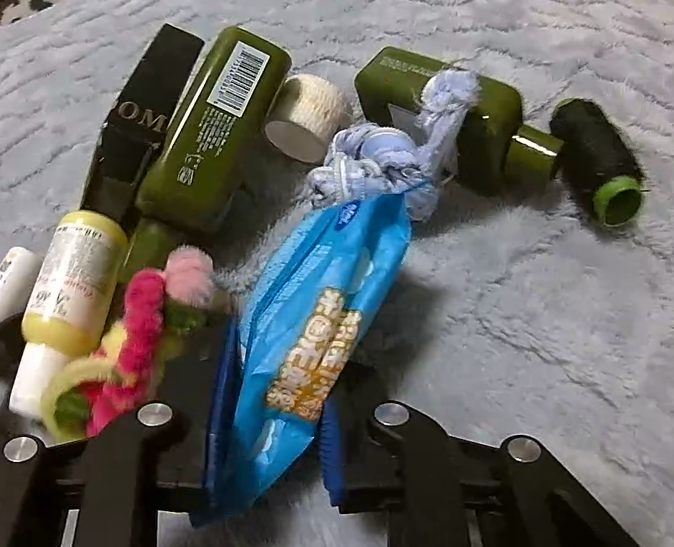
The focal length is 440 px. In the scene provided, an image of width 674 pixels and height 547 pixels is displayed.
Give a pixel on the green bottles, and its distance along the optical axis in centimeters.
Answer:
(212, 133), 13.9 centimeters

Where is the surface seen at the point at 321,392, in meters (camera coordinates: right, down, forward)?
(-0.003, 0.025, 0.089)

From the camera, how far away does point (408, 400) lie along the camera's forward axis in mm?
118

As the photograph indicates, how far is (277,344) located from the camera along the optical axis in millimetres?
92

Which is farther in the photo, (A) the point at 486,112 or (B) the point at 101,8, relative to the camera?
(B) the point at 101,8

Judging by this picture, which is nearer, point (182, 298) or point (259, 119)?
point (182, 298)

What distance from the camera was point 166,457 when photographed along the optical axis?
0.068m

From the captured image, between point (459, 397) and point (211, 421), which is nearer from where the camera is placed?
point (211, 421)

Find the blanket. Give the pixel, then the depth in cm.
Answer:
(589, 327), 12.0 cm

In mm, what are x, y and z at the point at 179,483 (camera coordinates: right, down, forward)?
(-24, 35, 63)

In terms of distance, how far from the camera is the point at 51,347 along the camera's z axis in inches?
4.91

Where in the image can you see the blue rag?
[382,154]

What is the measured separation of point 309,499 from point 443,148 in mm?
110

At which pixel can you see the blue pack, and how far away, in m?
(314, 327), 0.091 m

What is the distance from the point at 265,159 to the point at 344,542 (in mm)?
152

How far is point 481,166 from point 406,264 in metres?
0.043

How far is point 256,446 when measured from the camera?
0.087m

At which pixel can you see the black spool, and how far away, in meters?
(597, 154), 0.128 meters

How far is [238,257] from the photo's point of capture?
158mm

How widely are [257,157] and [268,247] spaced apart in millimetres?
51

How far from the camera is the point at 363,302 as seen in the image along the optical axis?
0.095m

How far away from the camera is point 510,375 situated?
0.384ft
